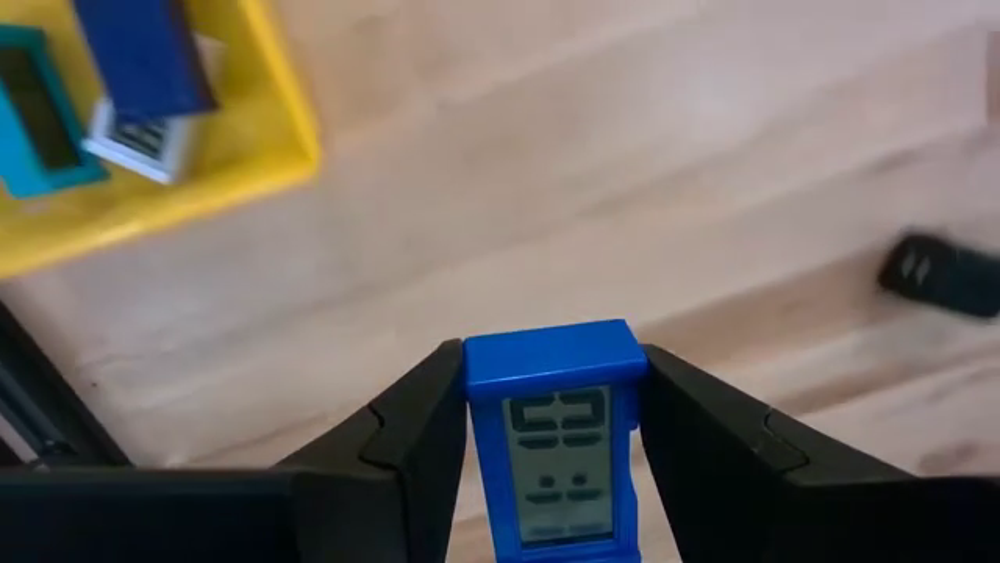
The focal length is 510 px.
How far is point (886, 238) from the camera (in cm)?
25.1
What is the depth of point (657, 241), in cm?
24.6
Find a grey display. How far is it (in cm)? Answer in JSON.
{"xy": [560, 421], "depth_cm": 9.5}
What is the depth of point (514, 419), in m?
0.094
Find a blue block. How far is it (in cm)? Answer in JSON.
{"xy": [136, 30], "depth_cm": 17.8}
